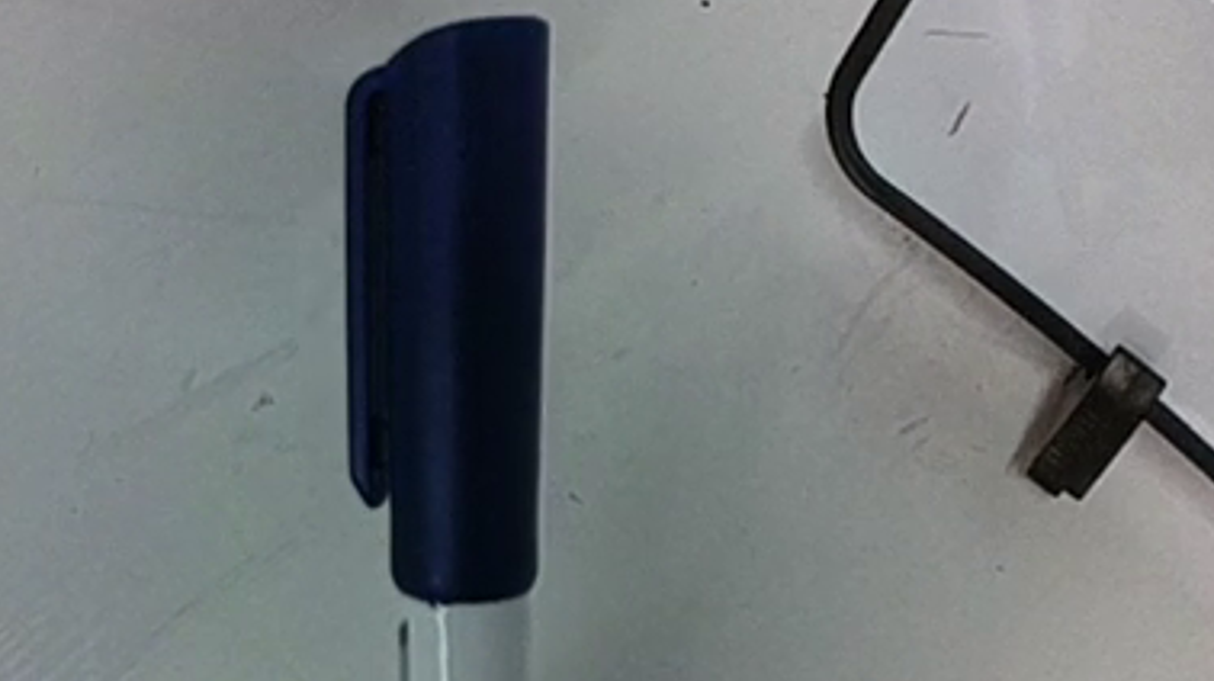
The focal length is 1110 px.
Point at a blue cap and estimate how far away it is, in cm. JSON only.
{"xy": [451, 120], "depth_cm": 7.3}
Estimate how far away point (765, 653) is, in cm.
21.2
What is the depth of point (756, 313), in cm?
23.4
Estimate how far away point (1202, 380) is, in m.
0.196
